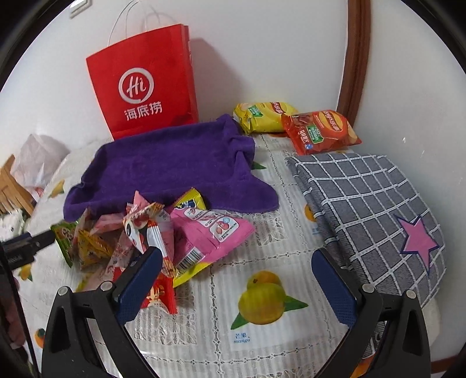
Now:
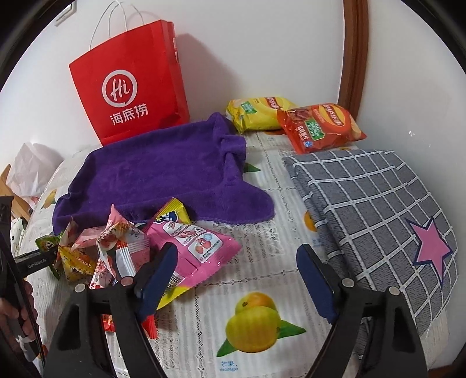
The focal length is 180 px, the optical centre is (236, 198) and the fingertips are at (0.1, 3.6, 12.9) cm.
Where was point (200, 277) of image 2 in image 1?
[219, 255]
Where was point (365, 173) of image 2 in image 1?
[359, 174]
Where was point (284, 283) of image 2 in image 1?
[288, 264]
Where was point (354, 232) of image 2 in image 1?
[347, 222]
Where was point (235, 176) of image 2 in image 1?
[246, 171]
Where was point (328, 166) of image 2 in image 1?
[325, 167]
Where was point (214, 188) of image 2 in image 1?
[228, 181]
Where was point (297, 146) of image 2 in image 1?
[298, 148]
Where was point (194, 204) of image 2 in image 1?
[209, 195]
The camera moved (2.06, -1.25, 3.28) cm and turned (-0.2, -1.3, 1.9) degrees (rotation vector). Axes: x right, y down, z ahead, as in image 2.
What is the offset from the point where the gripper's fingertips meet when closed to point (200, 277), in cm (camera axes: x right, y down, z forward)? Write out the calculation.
In image 1: (219, 255)
Lens distortion: too large to triangulate
Depth ≈ 14.5 cm
Right of the camera ≈ -3.1 cm
Down from the camera ≈ 7.0 cm
From the fingertips = (right, down, depth) - fingertips = (-3.1, 7.0, 14.5) - (0.1, 3.6, 12.9) = (-3.2, 3.4, 1.6) cm
Would the fingertips close on that exact spot? no
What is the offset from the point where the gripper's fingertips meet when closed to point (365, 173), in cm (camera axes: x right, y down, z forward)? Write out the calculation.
In image 1: (359, 174)
Lens distortion: too large to triangulate
Depth ≈ 23.8 cm
Right of the camera ≈ 21.3 cm
Down from the camera ≈ -4.0 cm
From the fingertips = (right, down, depth) - fingertips = (21.3, -4.0, 23.8) - (0.1, 3.6, 12.9) = (21.2, -7.6, 10.9) cm
Would the fingertips close on that exact spot? no
